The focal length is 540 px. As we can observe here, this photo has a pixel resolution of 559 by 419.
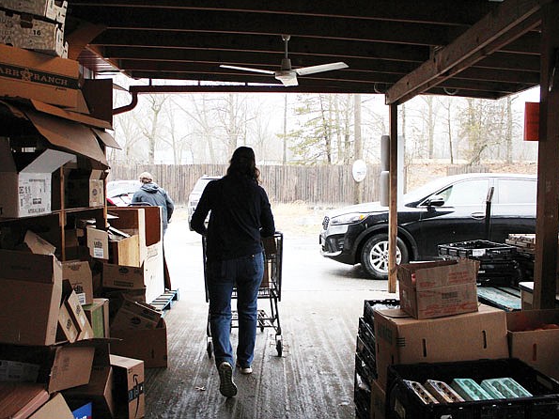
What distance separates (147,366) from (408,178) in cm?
1584

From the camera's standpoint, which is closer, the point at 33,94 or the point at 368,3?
the point at 33,94

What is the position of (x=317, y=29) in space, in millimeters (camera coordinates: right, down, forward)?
(344, -1650, 4929)

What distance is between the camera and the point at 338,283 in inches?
308

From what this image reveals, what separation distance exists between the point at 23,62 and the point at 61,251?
1511 mm

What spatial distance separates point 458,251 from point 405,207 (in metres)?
3.11

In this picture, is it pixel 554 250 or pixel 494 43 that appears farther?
pixel 494 43

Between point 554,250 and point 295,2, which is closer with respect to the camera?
point 554,250

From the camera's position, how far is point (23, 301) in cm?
266

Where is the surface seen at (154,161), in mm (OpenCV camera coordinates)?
(-5546, -2148, 23694)

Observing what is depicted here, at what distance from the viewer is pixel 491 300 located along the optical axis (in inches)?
167

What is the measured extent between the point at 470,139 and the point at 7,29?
1933cm

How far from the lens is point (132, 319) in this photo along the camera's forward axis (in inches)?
167

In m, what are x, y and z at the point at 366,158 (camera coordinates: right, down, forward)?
(3.72, -2.18, 22.96)

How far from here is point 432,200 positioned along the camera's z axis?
8021mm

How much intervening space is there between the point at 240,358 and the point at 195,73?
4238mm

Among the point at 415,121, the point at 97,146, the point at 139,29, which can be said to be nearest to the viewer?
the point at 97,146

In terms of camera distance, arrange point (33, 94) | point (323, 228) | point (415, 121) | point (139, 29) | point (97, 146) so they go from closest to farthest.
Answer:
point (33, 94) < point (97, 146) < point (139, 29) < point (323, 228) < point (415, 121)

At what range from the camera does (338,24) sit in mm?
4941

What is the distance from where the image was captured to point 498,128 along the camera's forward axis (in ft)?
66.5

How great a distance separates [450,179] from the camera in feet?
27.2

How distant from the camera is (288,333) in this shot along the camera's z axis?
528cm

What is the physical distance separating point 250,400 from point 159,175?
1530 cm
